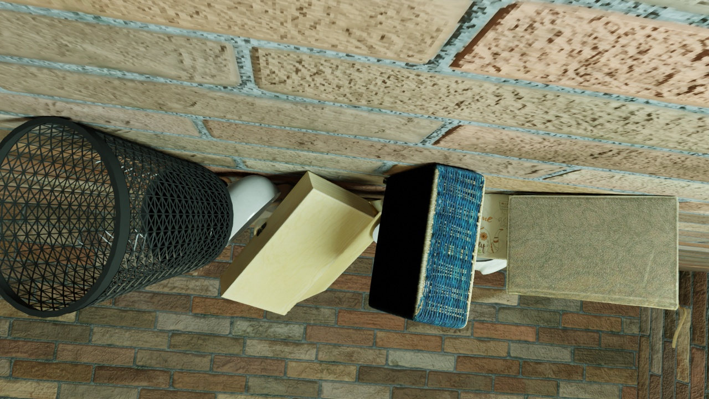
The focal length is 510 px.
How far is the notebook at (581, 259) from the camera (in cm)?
68.8
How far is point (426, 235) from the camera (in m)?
0.611
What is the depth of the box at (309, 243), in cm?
85.0
